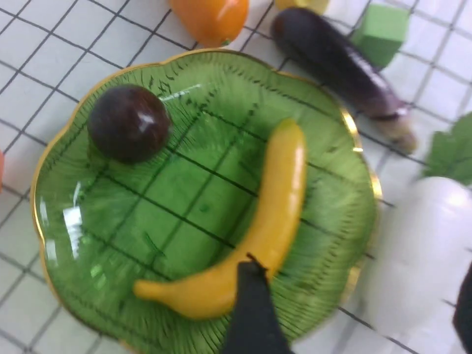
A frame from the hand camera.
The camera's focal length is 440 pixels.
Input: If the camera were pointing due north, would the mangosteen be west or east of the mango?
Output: west
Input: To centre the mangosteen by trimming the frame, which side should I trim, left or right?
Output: right
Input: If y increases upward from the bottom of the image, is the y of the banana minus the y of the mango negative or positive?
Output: negative
